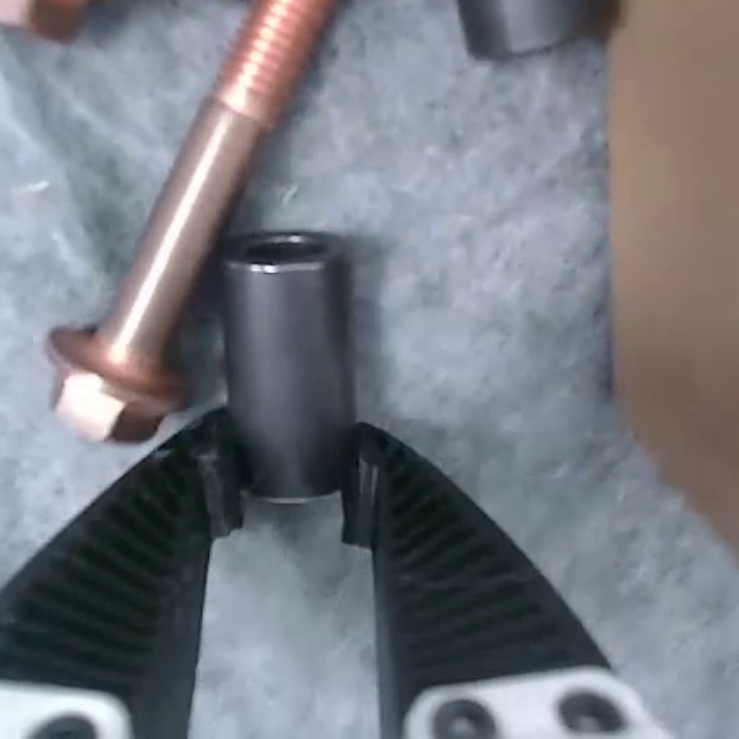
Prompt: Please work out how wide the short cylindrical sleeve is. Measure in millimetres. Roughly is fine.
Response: 18 mm

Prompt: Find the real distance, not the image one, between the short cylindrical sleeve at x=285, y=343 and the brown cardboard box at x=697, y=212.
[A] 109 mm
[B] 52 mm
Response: B

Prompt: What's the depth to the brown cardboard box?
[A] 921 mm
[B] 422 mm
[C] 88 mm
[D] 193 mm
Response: C

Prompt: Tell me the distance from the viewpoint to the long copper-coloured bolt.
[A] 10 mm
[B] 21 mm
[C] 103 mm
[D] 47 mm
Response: C

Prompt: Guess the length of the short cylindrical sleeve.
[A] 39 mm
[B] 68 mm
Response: A

